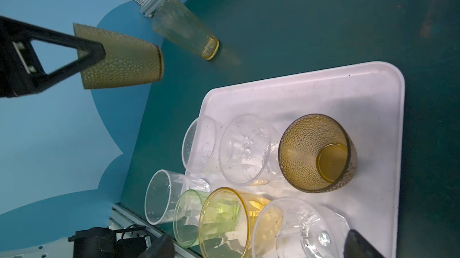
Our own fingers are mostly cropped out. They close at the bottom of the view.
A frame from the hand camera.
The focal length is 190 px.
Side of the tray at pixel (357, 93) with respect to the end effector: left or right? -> The answer is right.
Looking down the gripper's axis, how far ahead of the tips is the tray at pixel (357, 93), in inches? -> 7.3 inches in the pointing direction.
